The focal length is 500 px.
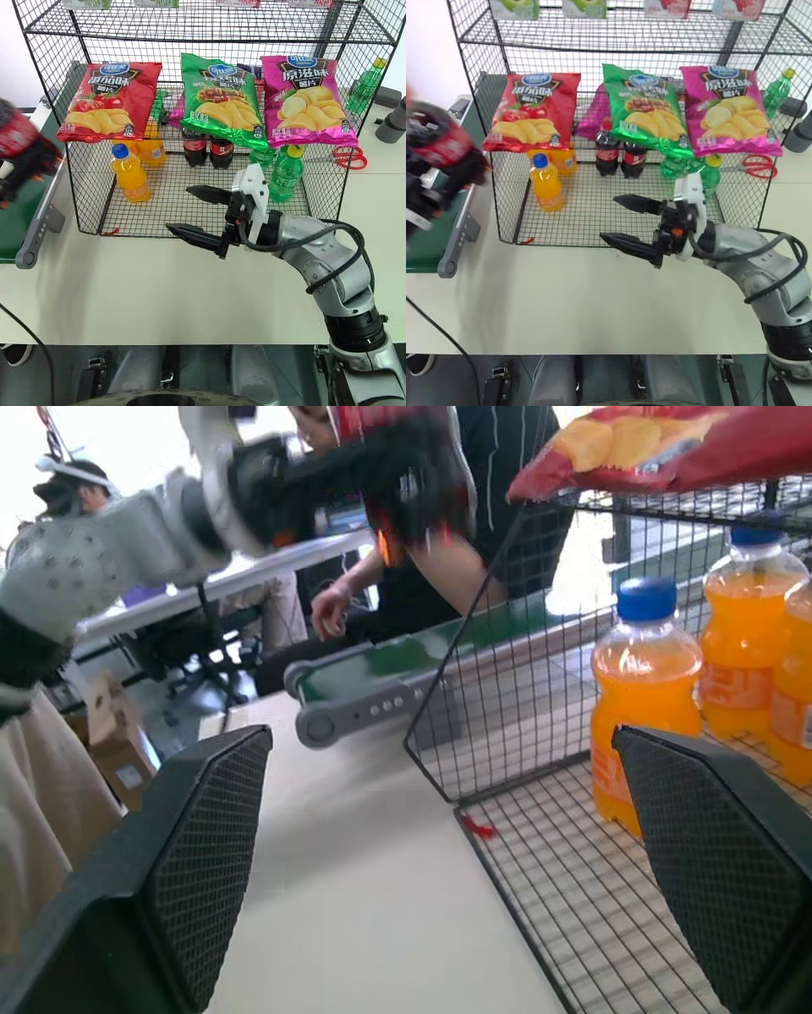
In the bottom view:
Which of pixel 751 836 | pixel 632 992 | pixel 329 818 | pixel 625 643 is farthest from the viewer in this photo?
pixel 329 818

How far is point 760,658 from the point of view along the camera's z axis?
331 millimetres

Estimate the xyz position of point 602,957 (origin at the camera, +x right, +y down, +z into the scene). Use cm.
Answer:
(10.5, 13.2, 26.2)

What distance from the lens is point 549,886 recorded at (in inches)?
12.09

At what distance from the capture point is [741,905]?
6.5 cm

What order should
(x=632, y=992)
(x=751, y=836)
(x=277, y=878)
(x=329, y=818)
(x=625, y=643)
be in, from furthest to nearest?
(x=329, y=818) → (x=277, y=878) → (x=625, y=643) → (x=632, y=992) → (x=751, y=836)

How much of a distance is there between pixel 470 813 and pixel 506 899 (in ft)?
0.284

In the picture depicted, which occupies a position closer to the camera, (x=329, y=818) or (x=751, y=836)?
(x=751, y=836)

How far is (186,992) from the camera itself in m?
0.063

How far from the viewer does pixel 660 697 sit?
0.274 meters

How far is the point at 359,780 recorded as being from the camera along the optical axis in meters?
0.454

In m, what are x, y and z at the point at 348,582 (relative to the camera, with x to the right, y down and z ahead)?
(-0.097, -0.224, 0.910)

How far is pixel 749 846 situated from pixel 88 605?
359mm

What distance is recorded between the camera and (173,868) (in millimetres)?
60

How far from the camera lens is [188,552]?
32.8cm

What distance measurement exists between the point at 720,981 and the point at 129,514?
35.4 cm

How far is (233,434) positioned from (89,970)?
319mm

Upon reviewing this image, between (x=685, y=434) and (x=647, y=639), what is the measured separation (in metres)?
0.102

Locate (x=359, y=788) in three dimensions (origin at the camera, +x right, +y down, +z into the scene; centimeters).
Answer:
(-3.7, 7.2, 44.4)

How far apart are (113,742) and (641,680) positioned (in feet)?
3.736

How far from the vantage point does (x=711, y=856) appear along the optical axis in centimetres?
7.1

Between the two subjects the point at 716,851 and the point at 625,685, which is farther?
the point at 625,685

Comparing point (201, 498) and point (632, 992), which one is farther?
point (201, 498)
